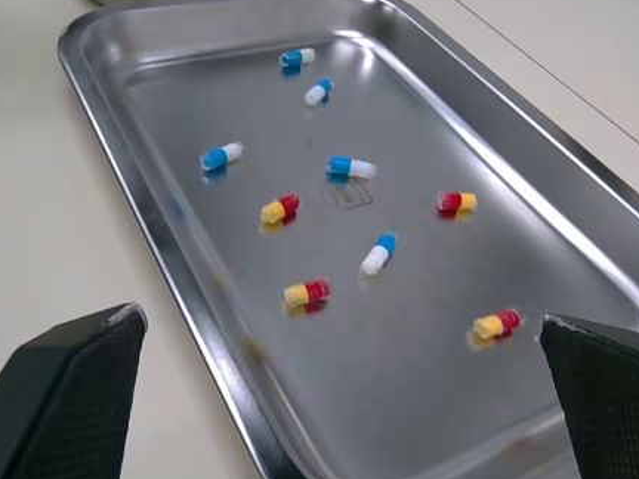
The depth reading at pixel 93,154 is 26.5 centimeters.
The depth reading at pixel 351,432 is 18.8 centimeters.
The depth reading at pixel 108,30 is 30.2 centimeters.
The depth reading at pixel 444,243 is 25.9 centimeters.
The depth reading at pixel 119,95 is 29.2 centimeters.
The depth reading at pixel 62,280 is 21.5 centimeters.
